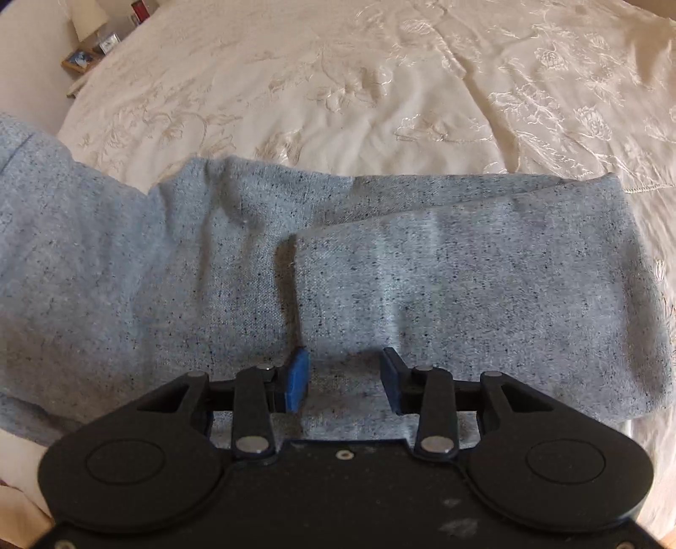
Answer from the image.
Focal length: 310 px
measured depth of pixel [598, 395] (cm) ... 14.1
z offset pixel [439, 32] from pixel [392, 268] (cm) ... 13.2
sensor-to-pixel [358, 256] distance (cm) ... 18.6
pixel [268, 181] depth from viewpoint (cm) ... 22.4
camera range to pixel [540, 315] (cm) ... 16.3
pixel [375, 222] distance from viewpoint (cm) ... 19.4
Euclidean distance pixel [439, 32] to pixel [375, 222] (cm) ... 33.7
